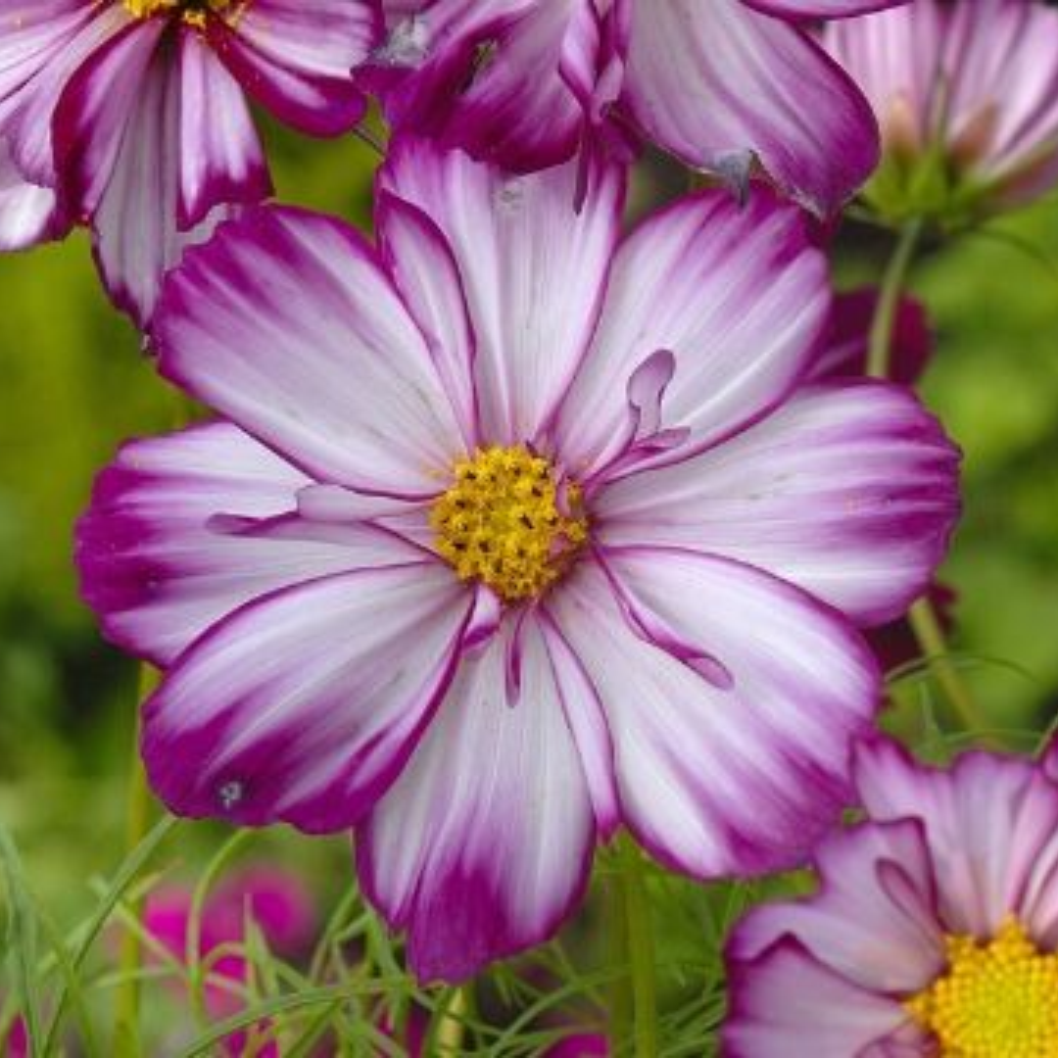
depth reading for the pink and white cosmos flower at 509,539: 343 millimetres
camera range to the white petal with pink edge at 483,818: 333 millimetres
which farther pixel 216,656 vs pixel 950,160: pixel 950,160
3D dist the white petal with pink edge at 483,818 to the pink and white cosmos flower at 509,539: 25 millimetres
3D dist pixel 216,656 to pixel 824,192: 63 millimetres
